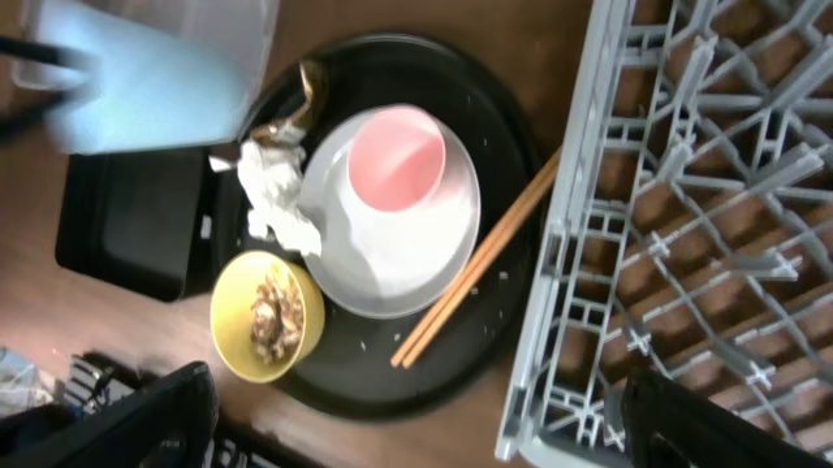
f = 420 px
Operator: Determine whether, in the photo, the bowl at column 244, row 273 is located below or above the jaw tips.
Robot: The bowl at column 244, row 273 appears above the jaw tips in the photo.
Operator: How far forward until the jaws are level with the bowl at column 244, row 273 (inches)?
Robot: Approximately 11.7 in.
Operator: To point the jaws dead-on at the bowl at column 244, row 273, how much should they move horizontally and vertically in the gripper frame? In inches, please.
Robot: Shift 6.8 in left and 5.6 in down.
